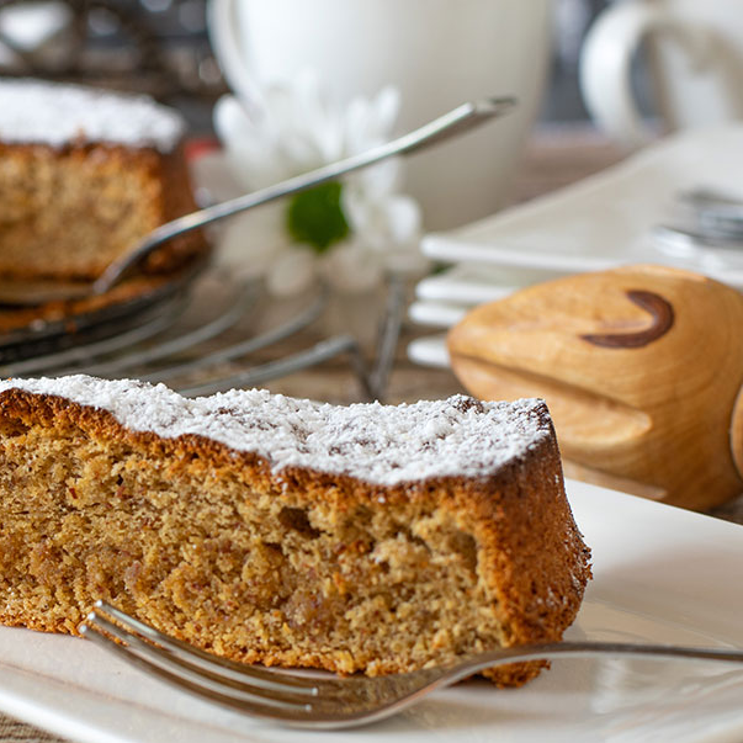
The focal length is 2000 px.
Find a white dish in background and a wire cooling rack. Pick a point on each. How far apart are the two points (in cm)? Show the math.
White dish in background: pixel (476, 284), depth ≈ 48.9 cm
Wire cooling rack: pixel (104, 348), depth ≈ 53.3 cm
Offset across the image ≈ 9.2 cm
Depth offset = 53.3 − 48.9 = 4.4 cm
Total distance = √(offset across the image² + depth offset²) = √(9.2² + 4.4²) = 10.2 cm
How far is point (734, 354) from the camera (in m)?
0.430
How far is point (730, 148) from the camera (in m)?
0.590
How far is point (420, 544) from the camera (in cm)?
36.8
